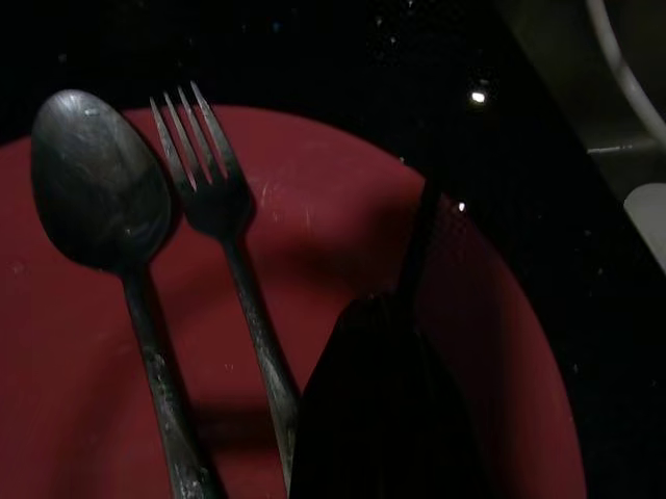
1. Give the depth of the plate near 343,238 relative to the camera. Use cm.
Approximately 13.4 centimetres
2. In the actual world, the surface at 32,462 is how far from the plate near 343,238 (cm)?
Approximately 10.2 centimetres
3. Identify the one closer to the camera: the surface at 98,439 or the surface at 405,136.
The surface at 98,439
4. i need the depth for the surface at 119,146
Use cm.
Approximately 13.4 centimetres
5. Let me know the depth of the surface at 150,300. Use cm.
Approximately 12.6 centimetres
6. Any idea how far the surface at 81,417 is from the surface at 405,136 (cm)?
Approximately 13.6 centimetres
7. I'd like the distance from the camera to the surface at 81,417. Use cm.
Approximately 11.4 centimetres
8. Need depth of the surface at 32,462 from the camera. Use cm.
Approximately 10.8 centimetres
